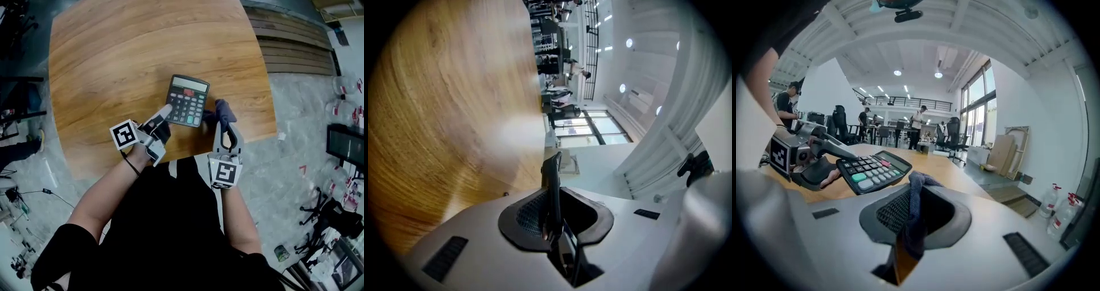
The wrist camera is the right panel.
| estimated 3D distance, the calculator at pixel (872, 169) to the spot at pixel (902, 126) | 1.67 m. |
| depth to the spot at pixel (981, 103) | 3.12 m. |
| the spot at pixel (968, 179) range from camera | 0.37 m. |
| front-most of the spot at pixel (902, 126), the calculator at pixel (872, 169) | The calculator at pixel (872, 169). |
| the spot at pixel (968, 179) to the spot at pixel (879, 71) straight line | 7.51 m. |
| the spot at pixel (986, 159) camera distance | 1.98 m. |
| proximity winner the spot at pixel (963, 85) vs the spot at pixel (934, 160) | The spot at pixel (934, 160). |
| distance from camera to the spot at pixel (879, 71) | 4.73 m. |
